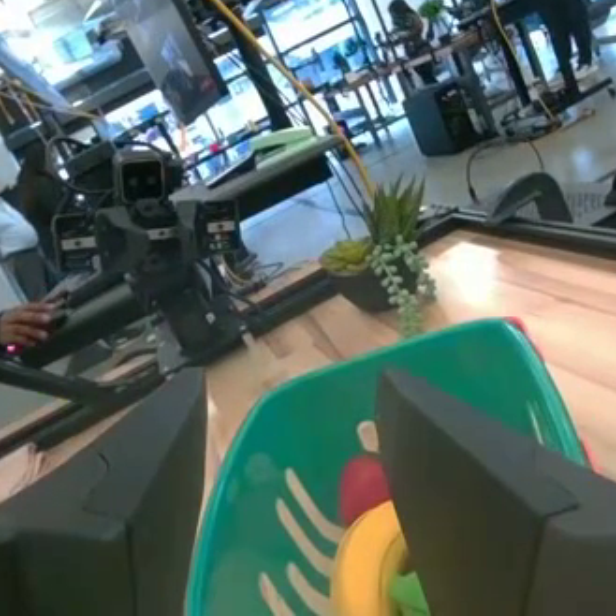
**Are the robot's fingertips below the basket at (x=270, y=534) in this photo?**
No.

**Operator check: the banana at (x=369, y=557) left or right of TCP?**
For alignment with the banana at (x=369, y=557), the direction of travel is right.

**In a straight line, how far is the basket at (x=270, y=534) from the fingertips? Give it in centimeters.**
The straight-line distance between the gripper tips and the basket at (x=270, y=534) is 23.6 cm.

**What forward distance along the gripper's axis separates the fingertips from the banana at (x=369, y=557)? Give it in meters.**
Depth-wise, along the approach, the banana at (x=369, y=557) lies in front of the fingers by 0.142 m.

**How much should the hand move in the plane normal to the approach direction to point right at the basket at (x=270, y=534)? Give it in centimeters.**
The sideways and vertical offset from the gripper's axis to the basket at (x=270, y=534) is 0.4 cm to the right and 17.9 cm down.

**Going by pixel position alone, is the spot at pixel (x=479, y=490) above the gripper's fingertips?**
No.

